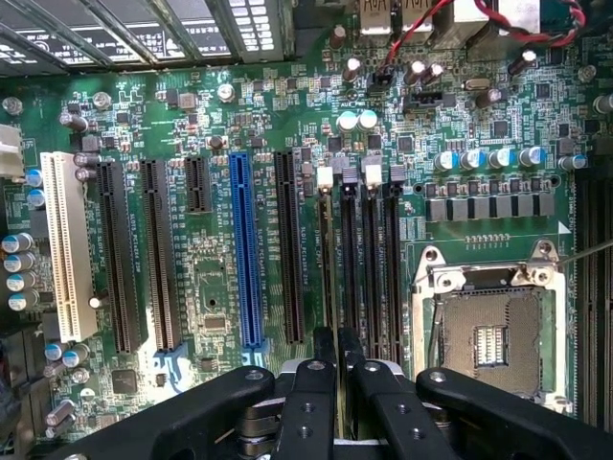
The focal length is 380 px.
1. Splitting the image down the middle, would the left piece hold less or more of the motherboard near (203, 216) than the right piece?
more
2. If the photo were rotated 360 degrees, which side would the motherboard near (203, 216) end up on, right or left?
left
